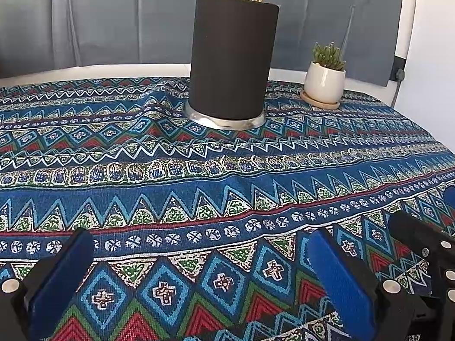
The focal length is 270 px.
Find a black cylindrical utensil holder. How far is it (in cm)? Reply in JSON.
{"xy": [229, 58], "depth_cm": 29.6}
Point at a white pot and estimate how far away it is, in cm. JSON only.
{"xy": [325, 80], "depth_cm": 43.2}
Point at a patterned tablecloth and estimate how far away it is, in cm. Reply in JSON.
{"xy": [157, 176], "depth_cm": 23.9}
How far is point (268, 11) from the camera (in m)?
0.27
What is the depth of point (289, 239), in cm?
18.7
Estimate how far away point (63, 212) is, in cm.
18.7
